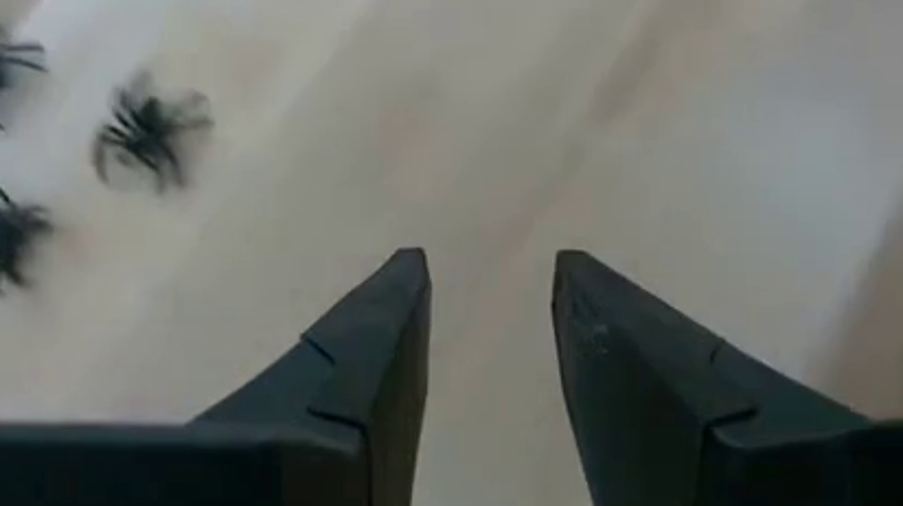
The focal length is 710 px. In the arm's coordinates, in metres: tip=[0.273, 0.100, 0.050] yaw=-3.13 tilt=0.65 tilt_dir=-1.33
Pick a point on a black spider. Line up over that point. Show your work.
Black spider: at (3, 233)
Where the gripper would land: (521, 316)
Error right in the image ≈ -0.141 m
Error up in the image ≈ 0.023 m
Image right, in the arm's axes = (cos(yaw), sin(yaw)) = (cos(-3.13), sin(-3.13)) = (-1.000, -0.012)
Image up, in the arm's axes = (-sin(yaw), cos(yaw)) = (0.012, -1.000)
Move = error right * image right + error up * image up = -0.141 * (-1.000, -0.012) + 0.023 * (0.012, -1.000) = (0.141, -0.021) m
Target = tip + move = (0.273, 0.100) + (0.141, -0.021) = (0.414, 0.079) m
Length of the move = sqrt(0.141^2 + (-0.021)^2) = 0.143 m
Lined up to begin with (within 0.02 m)? 0.143 >= 0.02, so no
